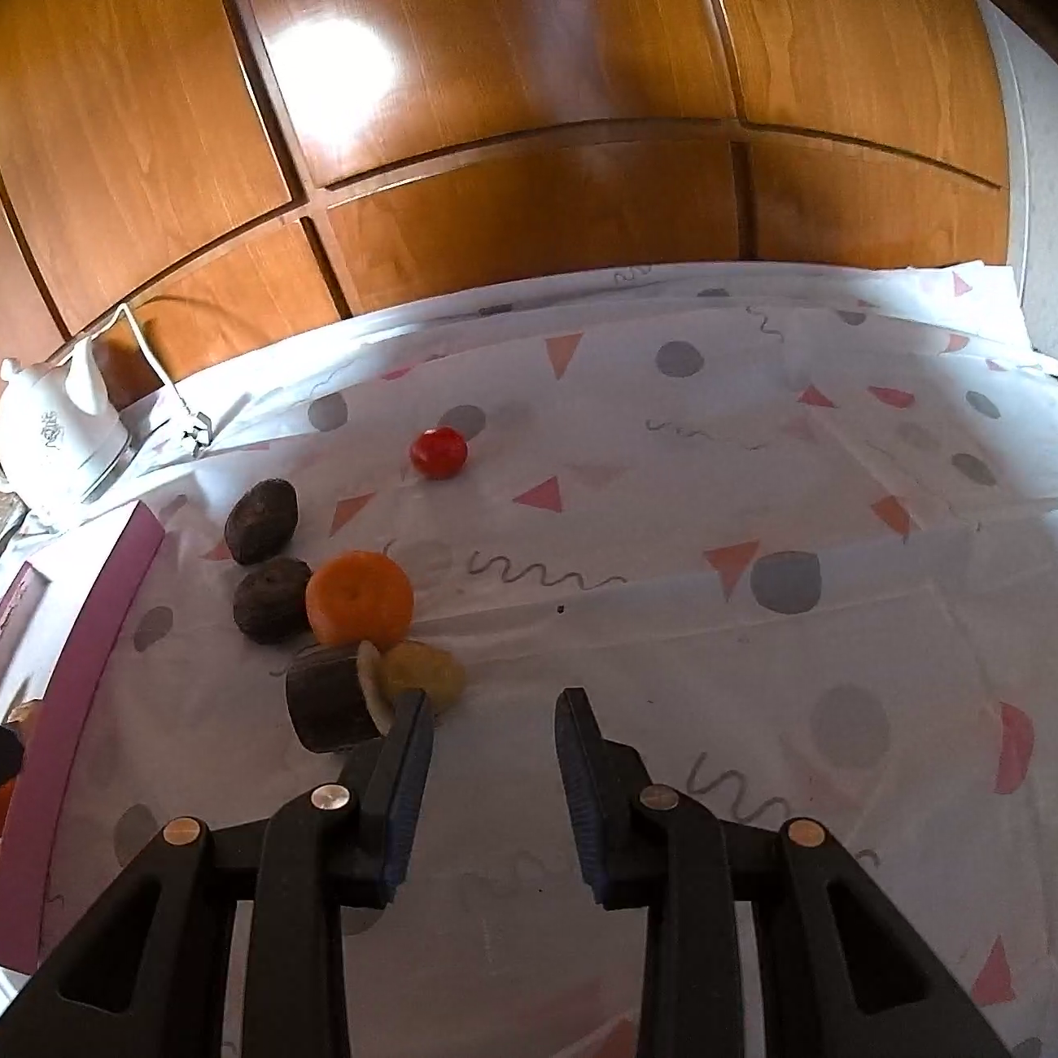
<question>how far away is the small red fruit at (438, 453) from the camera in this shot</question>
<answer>~25.1 cm.</answer>
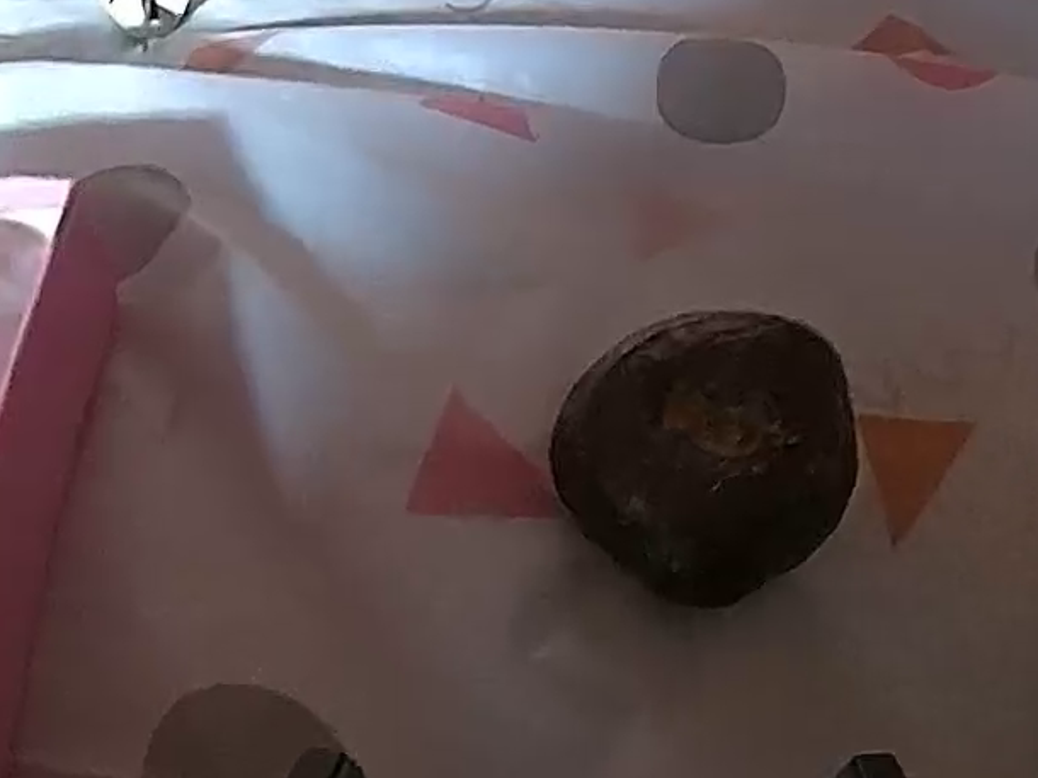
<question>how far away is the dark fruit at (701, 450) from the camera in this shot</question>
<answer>~15.4 cm.</answer>
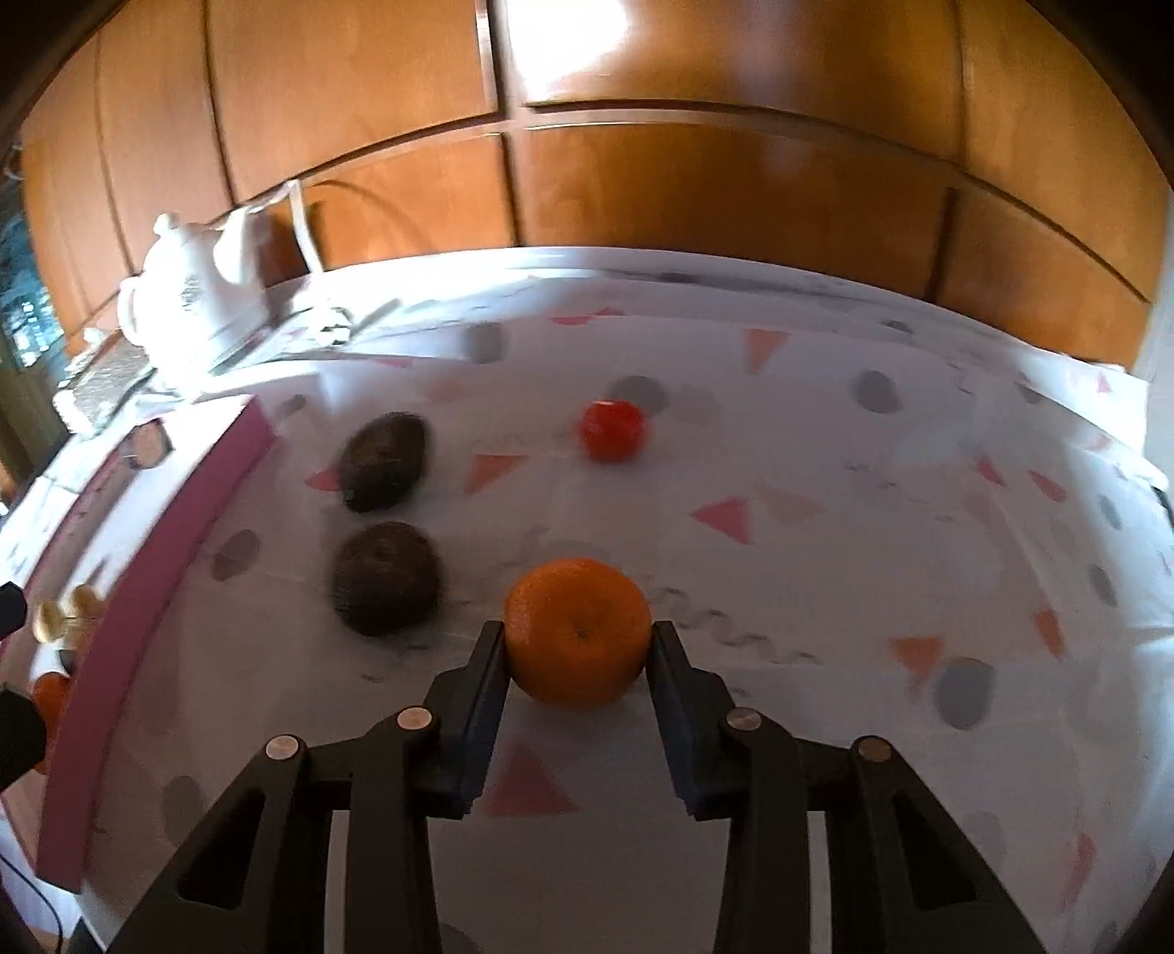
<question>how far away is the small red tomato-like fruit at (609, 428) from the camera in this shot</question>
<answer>~18.9 cm.</answer>
